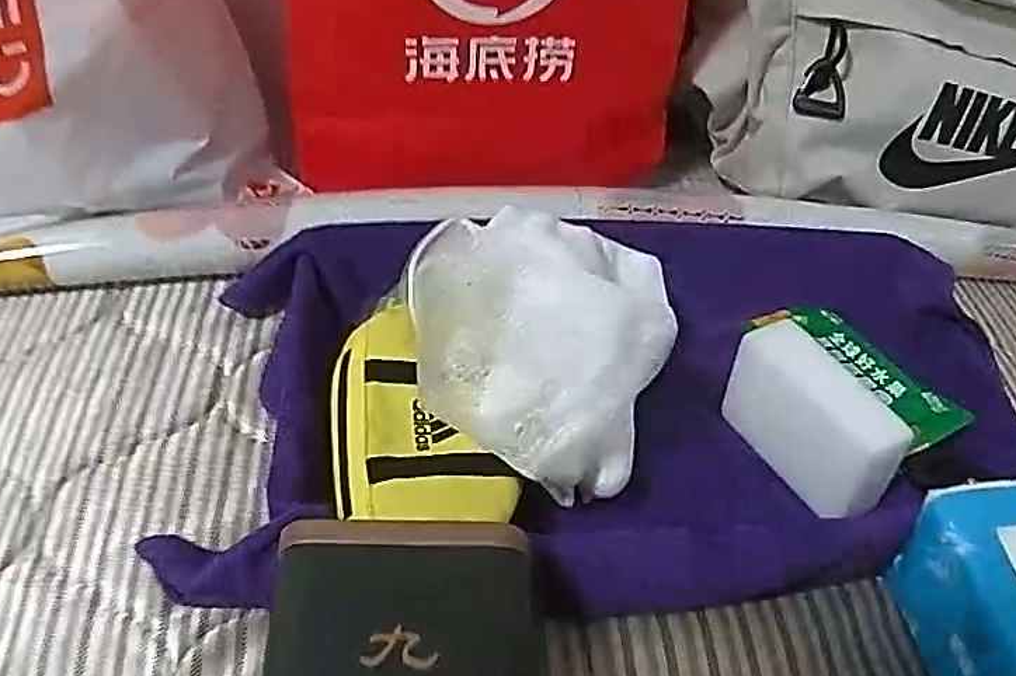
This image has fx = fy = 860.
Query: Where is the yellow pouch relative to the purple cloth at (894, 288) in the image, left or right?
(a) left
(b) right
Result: (a)
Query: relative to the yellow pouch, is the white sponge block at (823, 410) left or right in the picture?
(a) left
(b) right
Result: (b)
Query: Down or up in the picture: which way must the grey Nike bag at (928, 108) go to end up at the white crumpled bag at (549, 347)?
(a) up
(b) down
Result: (b)
